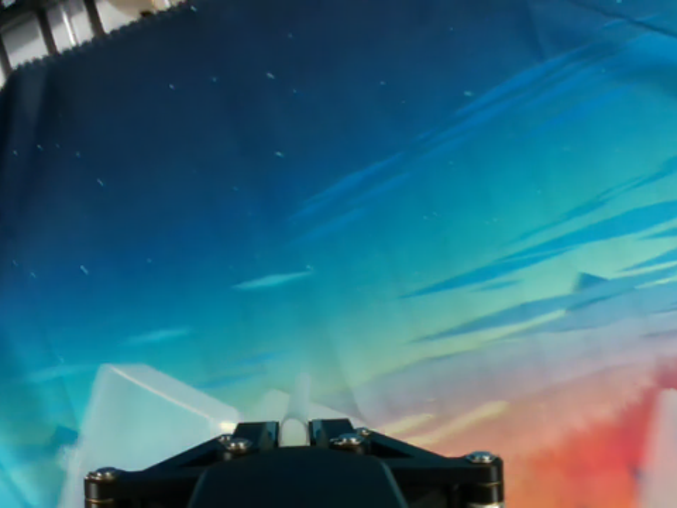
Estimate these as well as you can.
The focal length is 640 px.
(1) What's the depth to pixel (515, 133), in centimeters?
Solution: That's 47.9 centimeters.
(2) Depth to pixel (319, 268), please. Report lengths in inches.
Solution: It's roughly 19.1 inches from the lens.
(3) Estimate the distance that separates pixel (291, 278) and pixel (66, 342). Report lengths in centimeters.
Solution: It's about 18.5 centimeters.
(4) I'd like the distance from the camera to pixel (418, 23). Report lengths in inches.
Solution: Roughly 18.9 inches.
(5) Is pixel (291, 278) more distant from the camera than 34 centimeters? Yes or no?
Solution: yes
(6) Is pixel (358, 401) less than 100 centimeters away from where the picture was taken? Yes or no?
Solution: yes
